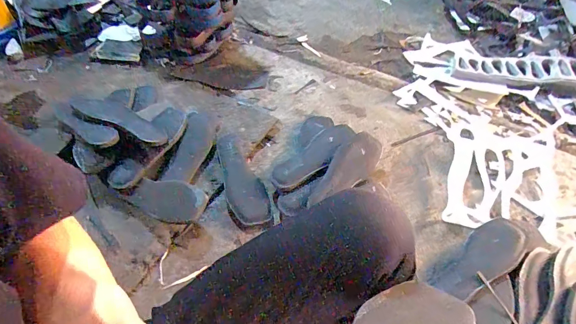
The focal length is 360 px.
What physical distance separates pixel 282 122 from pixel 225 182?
231 mm

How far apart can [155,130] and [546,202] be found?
87.7 cm

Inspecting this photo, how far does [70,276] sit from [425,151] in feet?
2.624

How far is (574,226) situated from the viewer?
752 millimetres

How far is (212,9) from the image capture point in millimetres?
1037

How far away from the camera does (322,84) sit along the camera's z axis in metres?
1.025

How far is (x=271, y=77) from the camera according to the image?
3.352 ft

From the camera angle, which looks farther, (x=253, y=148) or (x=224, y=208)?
(x=253, y=148)

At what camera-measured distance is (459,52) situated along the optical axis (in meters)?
1.109

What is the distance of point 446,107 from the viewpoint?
0.983 meters

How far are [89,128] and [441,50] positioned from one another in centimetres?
105.5

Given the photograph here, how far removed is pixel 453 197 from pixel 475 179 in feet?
0.296

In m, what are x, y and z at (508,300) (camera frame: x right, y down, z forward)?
(0.369, 0.231, 0.594)

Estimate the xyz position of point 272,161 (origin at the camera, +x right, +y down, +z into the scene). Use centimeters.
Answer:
(-3.6, -0.2, 84.2)

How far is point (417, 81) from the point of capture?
104.6 cm

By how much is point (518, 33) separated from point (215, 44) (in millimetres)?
962

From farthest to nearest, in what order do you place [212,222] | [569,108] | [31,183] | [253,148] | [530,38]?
[530,38] → [569,108] → [253,148] → [212,222] → [31,183]

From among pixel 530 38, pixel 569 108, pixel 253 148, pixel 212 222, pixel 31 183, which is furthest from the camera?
pixel 530 38

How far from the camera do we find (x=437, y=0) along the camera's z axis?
1.317 meters

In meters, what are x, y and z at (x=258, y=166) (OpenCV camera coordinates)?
(-0.070, 0.011, 0.835)

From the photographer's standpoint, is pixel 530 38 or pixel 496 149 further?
pixel 530 38

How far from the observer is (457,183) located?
0.810 metres

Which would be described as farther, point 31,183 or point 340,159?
point 340,159
